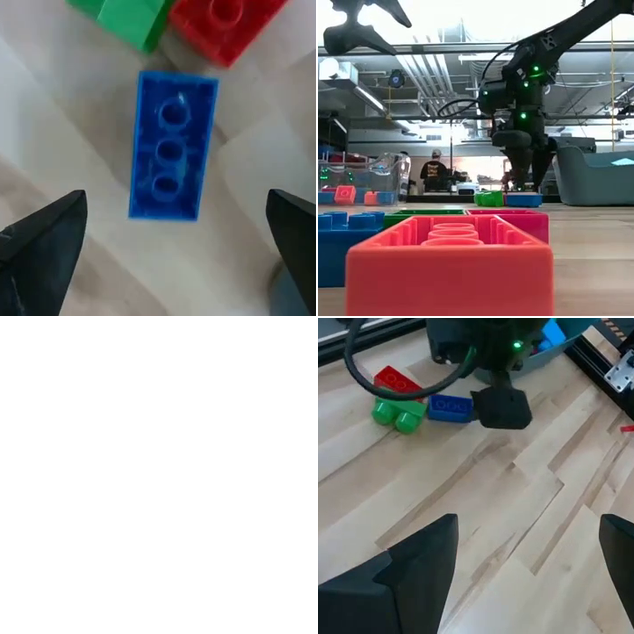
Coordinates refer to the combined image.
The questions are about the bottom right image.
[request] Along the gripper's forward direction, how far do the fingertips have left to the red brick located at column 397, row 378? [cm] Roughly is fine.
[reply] 33 centimetres.
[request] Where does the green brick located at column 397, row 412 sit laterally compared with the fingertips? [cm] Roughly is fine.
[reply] Left: 15 centimetres.
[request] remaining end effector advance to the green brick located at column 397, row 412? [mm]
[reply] 293 millimetres.
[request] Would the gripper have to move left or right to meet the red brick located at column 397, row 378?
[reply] Left.
